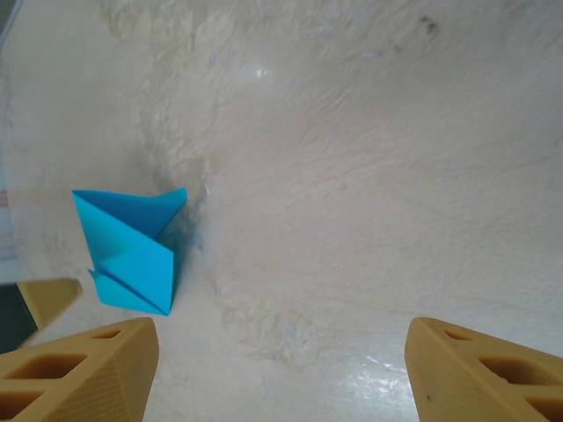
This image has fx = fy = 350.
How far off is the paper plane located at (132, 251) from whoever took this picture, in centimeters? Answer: 28.5 centimeters
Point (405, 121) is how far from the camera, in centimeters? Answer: 17.2 centimeters
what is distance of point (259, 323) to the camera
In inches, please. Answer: 9.7 inches
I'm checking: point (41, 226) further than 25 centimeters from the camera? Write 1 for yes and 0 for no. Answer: 1
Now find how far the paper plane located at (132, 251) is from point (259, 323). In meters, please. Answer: 0.123 meters
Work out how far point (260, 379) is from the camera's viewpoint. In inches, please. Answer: 9.9 inches
